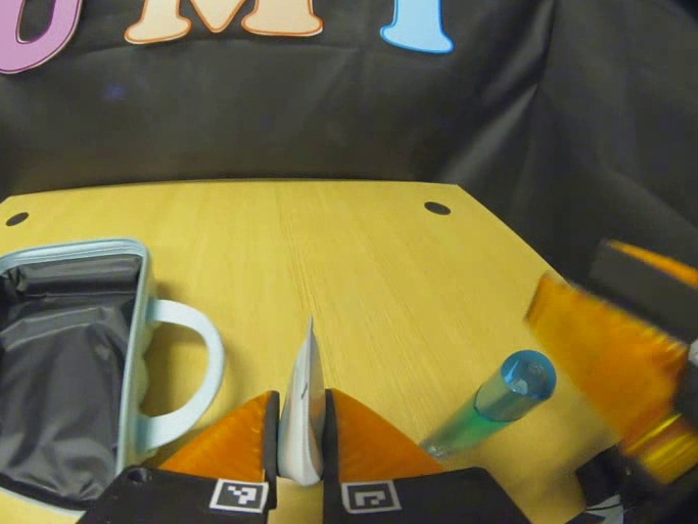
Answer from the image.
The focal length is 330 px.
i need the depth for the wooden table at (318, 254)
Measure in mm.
451

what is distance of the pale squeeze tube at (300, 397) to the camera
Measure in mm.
106

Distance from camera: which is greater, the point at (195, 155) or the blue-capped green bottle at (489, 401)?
point at (195, 155)

